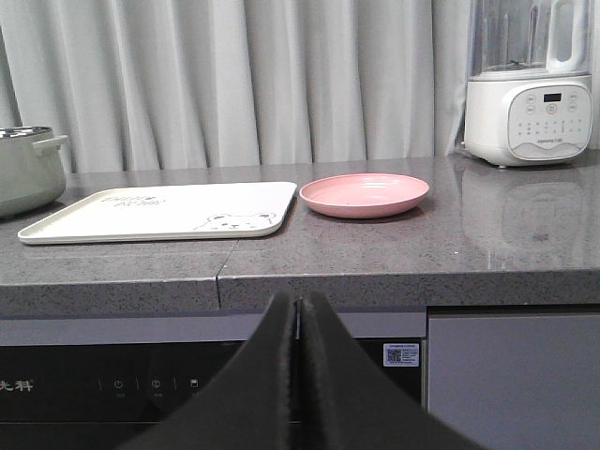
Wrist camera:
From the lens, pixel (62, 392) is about 587 mm away.
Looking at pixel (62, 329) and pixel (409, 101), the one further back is pixel (409, 101).
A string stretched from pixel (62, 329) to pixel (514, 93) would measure 808 mm.
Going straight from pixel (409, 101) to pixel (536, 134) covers 297 mm.
